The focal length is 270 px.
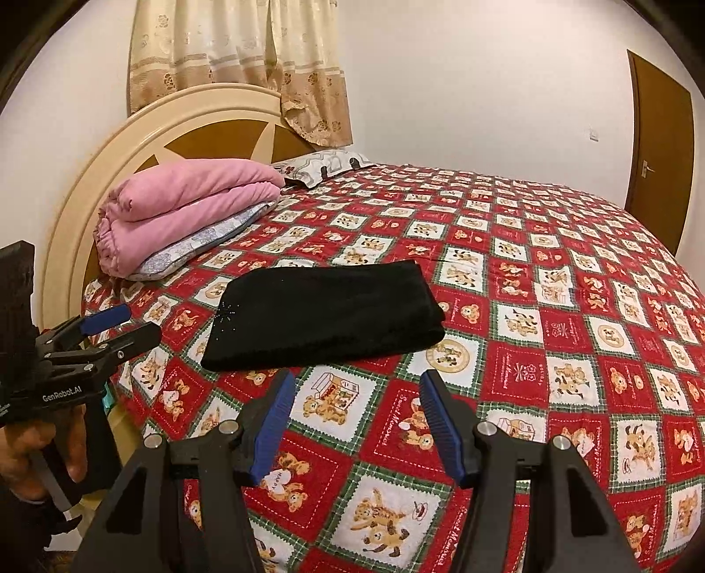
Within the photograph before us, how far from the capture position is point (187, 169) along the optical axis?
0.510 meters

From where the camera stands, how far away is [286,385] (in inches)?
4.32

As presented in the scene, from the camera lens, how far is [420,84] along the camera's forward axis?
1628 millimetres

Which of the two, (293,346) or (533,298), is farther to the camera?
(533,298)

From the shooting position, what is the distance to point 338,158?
1.139 metres

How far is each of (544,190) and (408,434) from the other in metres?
1.320

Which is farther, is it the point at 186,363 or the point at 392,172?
the point at 392,172

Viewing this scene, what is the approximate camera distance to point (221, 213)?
2.004ft

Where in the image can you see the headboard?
(146, 132)

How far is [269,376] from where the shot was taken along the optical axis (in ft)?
0.955

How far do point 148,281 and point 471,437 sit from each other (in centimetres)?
69.0

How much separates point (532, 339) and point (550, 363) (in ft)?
0.150

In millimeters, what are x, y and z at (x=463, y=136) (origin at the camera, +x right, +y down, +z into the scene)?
(881, -1352, 1769)

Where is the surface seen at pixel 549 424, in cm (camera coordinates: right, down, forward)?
(20.0, 12.5, 20.4)

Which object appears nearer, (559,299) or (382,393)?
(382,393)

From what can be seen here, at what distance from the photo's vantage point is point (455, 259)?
47.2 cm

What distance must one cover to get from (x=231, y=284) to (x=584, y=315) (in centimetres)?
56.0

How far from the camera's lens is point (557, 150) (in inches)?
57.39
